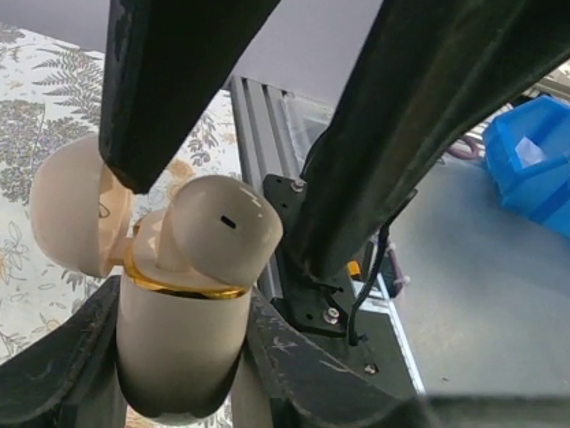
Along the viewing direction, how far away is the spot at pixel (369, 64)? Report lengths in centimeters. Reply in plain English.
That's 6.8cm.

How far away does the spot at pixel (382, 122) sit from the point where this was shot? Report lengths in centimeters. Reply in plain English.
The camera is 6.8cm from the spot at pixel (382, 122).

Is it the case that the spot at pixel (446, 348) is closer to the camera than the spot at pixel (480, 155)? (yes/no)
yes

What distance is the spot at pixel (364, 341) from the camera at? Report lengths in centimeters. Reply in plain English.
Maybe 52.4cm.

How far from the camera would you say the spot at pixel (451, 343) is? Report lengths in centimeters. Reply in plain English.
58.2cm or so.

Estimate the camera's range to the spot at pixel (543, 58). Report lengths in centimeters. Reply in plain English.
About 9.1cm.

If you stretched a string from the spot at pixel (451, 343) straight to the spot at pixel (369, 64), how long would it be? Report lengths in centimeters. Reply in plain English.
approx 55.1cm

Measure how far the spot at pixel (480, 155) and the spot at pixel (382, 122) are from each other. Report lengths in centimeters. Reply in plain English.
Around 91.7cm.

